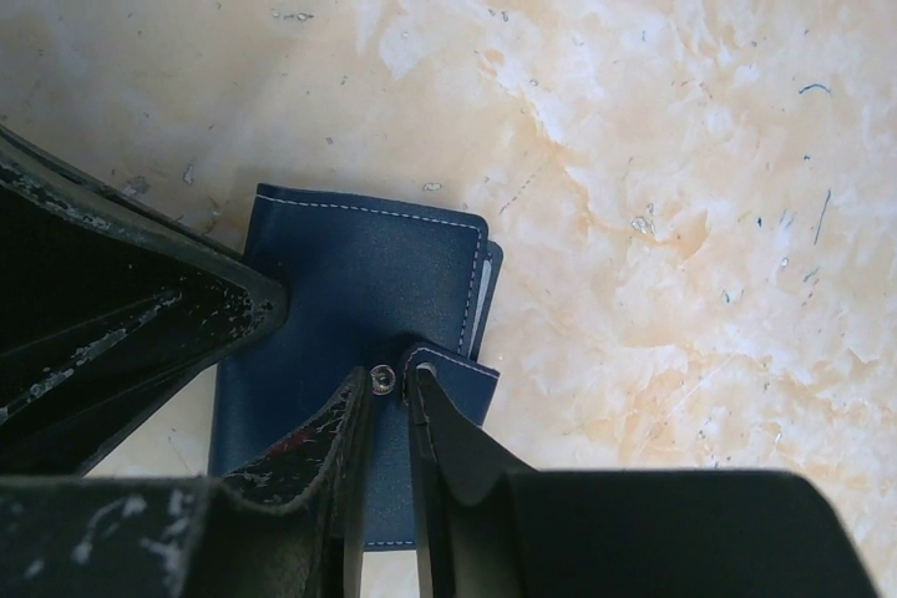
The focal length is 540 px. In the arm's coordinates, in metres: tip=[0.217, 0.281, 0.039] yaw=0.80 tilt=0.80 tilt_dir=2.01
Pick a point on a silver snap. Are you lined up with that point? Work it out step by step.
Silver snap: pixel (385, 380)
Going straight down, the gripper lands at: (371, 360)
Offset right in the image ≈ 0.003 m
Offset up in the image ≈ -0.006 m
Image right, in the arm's axes = (cos(yaw), sin(yaw)) = (cos(0.80), sin(0.80)) = (0.697, 0.717)
Image up, in the arm's axes = (-sin(yaw), cos(yaw)) = (-0.717, 0.697)
Move = offset right × image right + offset up × image up = 0.003 × (0.697, 0.717) + (-0.006) × (-0.717, 0.697) = (0.006, -0.002) m
Target = tip + move = (0.217, 0.281) + (0.006, -0.002) = (0.223, 0.279) m
Distance to move = √(0.006² + (-0.002)²) = 0.006 m
Lined up (within 0.02 m)? 0.006 < 0.02, so yes
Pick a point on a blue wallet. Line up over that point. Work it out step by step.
Blue wallet: pixel (385, 264)
Going straight down, the gripper lands at: (371, 360)
Offset right in the image ≈ 0.003 m
Offset up in the image ≈ 0.030 m
Image right, in the arm's axes = (cos(yaw), sin(yaw)) = (cos(0.80), sin(0.80)) = (0.697, 0.717)
Image up, in the arm's axes = (-sin(yaw), cos(yaw)) = (-0.717, 0.697)
Move = offset right × image right + offset up × image up = 0.003 × (0.697, 0.717) + 0.030 × (-0.717, 0.697) = (-0.019, 0.023) m
Target = tip + move = (0.217, 0.281) + (-0.019, 0.023) = (0.198, 0.304) m
Distance to move = √((-0.019)² + 0.023²) = 0.030 m
Lined up before moving (within 0.02 m)? 0.030 ≥ 0.02, so no
